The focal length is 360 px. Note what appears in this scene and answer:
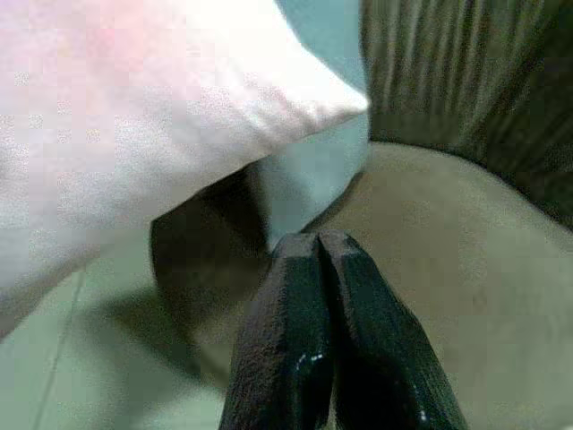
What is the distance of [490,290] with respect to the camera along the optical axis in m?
0.468

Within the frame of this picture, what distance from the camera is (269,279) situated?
0.074m

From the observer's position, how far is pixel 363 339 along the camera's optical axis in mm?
60

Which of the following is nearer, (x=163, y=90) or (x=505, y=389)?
(x=163, y=90)

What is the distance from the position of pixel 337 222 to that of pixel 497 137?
0.356 metres

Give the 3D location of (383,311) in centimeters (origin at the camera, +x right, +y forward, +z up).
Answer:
(1.7, 6.5, -1.8)

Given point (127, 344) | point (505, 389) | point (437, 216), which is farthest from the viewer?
point (127, 344)

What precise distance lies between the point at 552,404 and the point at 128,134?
0.498 meters

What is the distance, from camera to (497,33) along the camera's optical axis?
0.584 m

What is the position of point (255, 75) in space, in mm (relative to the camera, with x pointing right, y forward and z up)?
(-21, 220, 83)

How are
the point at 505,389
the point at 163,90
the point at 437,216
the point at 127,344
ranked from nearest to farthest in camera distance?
the point at 163,90, the point at 505,389, the point at 437,216, the point at 127,344

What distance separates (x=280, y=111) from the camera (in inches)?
9.26

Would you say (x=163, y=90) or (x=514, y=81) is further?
(x=514, y=81)

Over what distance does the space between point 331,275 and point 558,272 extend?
562 mm

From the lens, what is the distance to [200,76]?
0.205m

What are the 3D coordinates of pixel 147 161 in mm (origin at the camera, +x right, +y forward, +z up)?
(-83, 210, 29)

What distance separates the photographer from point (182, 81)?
0.202 metres

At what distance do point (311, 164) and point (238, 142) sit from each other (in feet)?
0.663

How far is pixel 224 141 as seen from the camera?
22.9 cm

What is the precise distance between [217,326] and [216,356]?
0.033 meters

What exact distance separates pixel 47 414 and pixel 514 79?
3.313 ft

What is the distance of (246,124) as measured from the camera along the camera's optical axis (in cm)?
22.9

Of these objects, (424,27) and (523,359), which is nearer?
(523,359)
